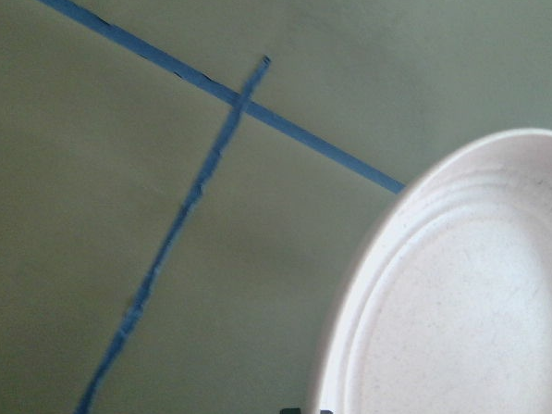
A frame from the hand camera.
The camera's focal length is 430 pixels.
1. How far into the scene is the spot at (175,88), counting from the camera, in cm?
29.2 centimetres
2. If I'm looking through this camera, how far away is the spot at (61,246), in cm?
28.2 centimetres
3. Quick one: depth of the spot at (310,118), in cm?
32.4 centimetres
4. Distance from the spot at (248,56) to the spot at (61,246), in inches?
7.1 inches
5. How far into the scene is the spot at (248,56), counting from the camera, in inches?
12.0 inches
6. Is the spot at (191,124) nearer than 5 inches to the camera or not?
No
